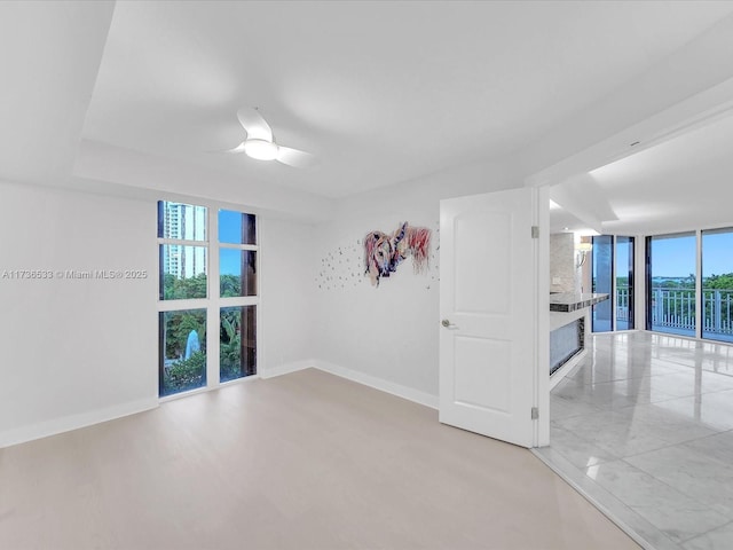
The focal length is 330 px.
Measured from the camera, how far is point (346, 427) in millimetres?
2977

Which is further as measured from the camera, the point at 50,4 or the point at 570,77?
the point at 570,77

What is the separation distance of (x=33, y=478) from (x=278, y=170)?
3.02m

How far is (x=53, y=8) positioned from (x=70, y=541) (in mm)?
2366

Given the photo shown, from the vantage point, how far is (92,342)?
3.12m

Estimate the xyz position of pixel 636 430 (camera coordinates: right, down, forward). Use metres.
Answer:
(2.32, 1.33, 2.83)

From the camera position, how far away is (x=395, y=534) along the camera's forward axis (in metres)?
1.73

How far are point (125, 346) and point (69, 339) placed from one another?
1.44ft

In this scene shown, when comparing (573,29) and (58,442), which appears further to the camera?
(58,442)

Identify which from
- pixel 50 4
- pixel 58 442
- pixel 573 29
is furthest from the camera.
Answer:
pixel 58 442

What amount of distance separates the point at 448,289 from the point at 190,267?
2970 millimetres

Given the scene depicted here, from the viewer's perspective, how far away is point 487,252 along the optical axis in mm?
2809

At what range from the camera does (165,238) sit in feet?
12.0

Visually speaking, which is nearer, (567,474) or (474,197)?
(567,474)

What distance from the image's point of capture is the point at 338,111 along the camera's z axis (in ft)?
7.06

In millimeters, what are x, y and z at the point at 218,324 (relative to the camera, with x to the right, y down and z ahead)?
(-1821, 612, 4047)

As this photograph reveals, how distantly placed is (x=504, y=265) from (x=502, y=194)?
23.1 inches

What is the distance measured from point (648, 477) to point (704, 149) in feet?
8.22

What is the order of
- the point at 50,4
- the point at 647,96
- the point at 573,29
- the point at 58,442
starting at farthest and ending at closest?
1. the point at 58,442
2. the point at 647,96
3. the point at 573,29
4. the point at 50,4

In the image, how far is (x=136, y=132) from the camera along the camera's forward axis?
7.97 feet

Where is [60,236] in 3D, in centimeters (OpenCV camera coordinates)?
(-275, -34, 296)

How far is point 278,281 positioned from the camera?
4.63m

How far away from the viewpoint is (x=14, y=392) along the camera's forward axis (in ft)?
9.03
